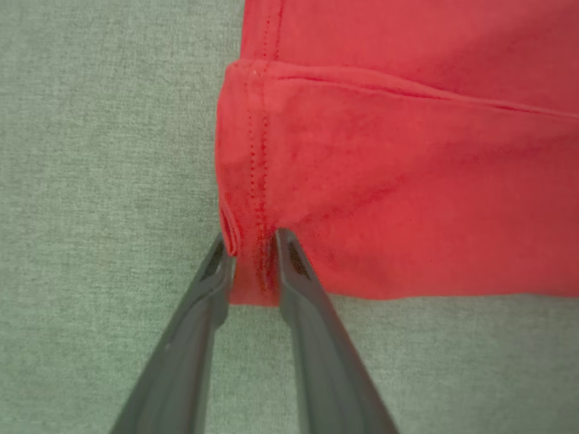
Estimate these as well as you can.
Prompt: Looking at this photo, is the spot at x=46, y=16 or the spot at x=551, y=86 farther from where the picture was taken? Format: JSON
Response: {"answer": "spot at x=551, y=86"}

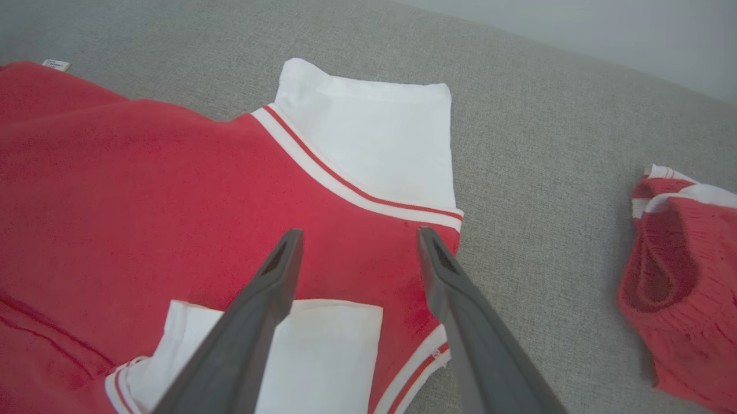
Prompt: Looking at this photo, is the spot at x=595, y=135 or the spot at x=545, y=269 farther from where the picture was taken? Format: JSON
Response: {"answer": "spot at x=595, y=135"}

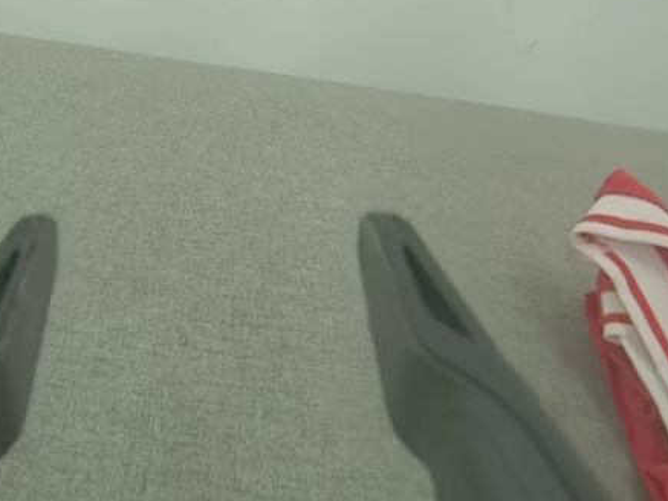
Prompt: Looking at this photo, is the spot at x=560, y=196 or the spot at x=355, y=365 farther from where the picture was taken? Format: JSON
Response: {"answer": "spot at x=560, y=196"}

